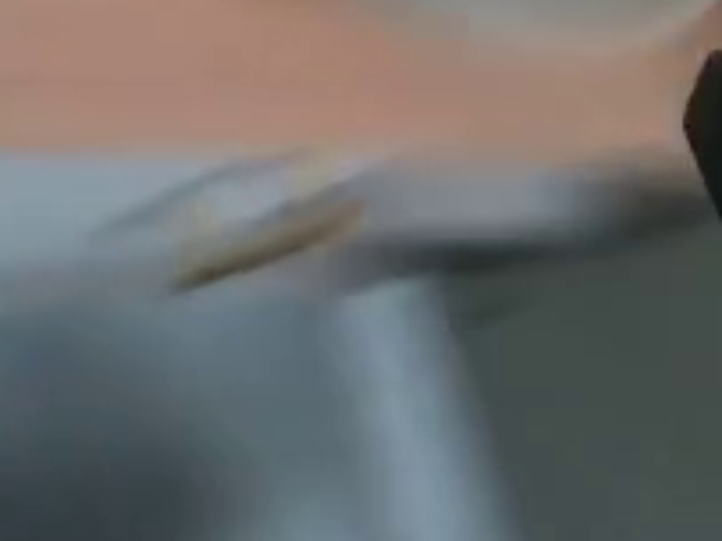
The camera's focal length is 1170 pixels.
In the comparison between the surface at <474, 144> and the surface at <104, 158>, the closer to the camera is the surface at <104, 158>.
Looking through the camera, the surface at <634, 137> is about 303 mm away.
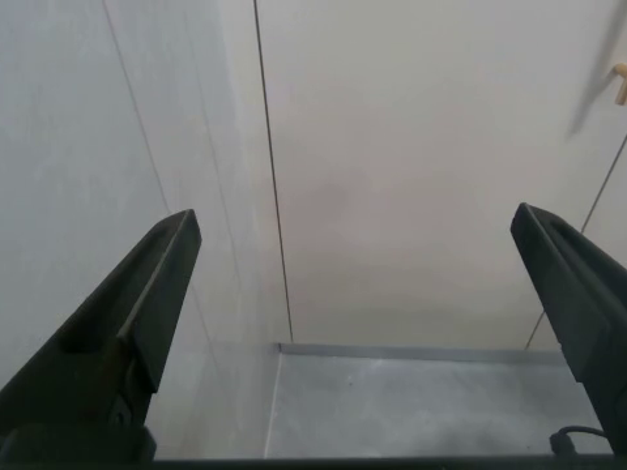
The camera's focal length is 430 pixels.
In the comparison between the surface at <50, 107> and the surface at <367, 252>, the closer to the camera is the surface at <50, 107>.
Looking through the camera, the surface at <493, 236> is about 555 mm away.
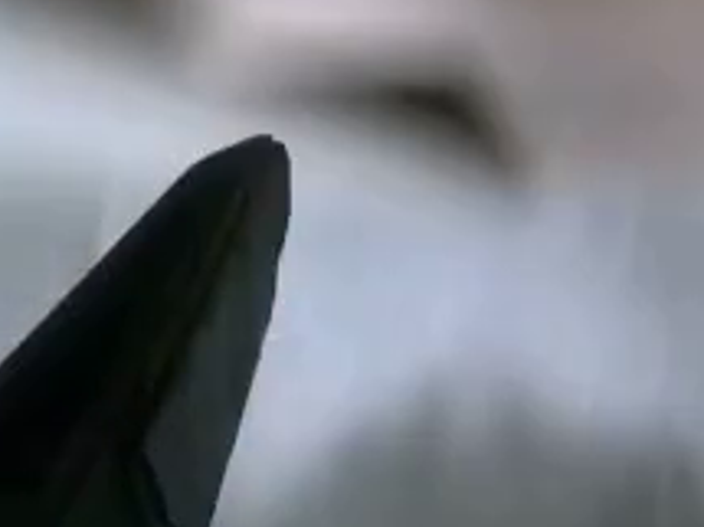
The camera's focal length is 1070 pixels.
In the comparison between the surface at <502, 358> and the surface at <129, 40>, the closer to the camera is the surface at <129, 40>.
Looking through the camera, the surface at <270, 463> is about 875 mm away.
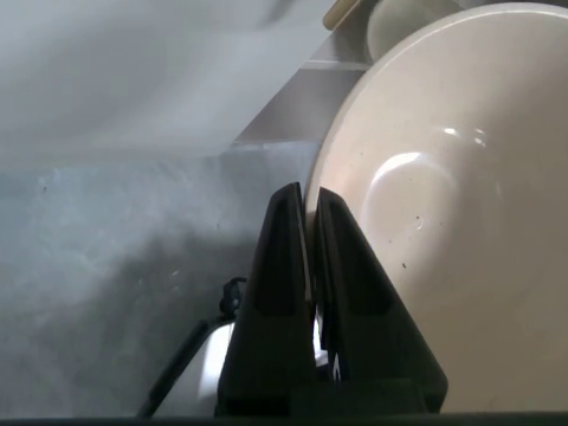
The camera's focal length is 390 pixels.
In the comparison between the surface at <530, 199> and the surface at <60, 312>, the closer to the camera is the surface at <530, 199>.
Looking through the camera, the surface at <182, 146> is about 570 mm away.
